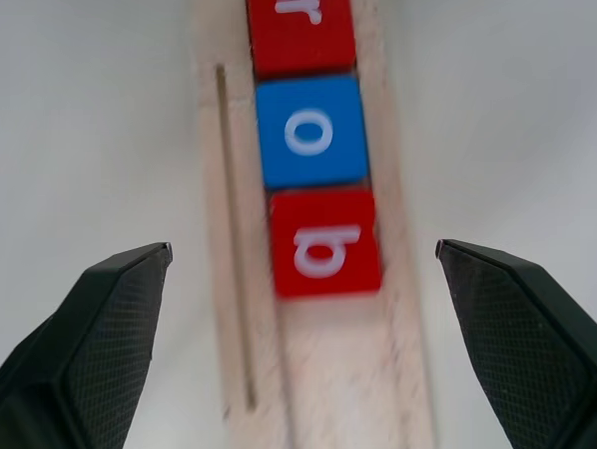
(1) What's the distance from my viewpoint to pixel (317, 66) in centimeters? A rough figure will do. Write numbers in words.
Solution: Twelve centimetres.
(2) What's the distance from my viewpoint to the wooden tray seen at (344, 382) in centimeters? A rough figure will do. Write numbers in words.
Solution: Thirteen centimetres.
(3) What's the distance from my viewpoint to pixel (318, 253) in centimeters? A rough figure will do. Write numbers in words.
Solution: Twelve centimetres.
(4) What's the distance from my viewpoint to pixel (124, 407) in centimeters? A rough figure will do. Write numbers in words.
Solution: Seven centimetres.
